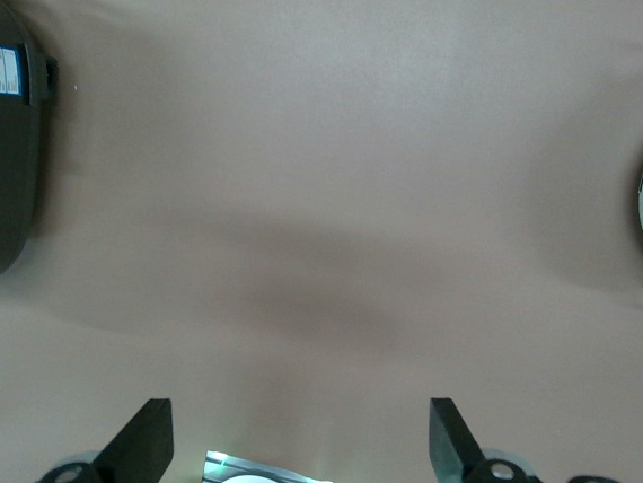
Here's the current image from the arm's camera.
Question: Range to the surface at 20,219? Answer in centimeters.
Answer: 52.6 centimeters

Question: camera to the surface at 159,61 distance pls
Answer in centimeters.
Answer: 52.1 centimeters

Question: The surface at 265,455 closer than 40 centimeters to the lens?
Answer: no

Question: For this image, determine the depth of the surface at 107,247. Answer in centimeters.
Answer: 58.5 centimeters

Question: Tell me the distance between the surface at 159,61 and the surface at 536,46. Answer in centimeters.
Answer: 43.5 centimeters

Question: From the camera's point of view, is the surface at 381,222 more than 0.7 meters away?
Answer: no

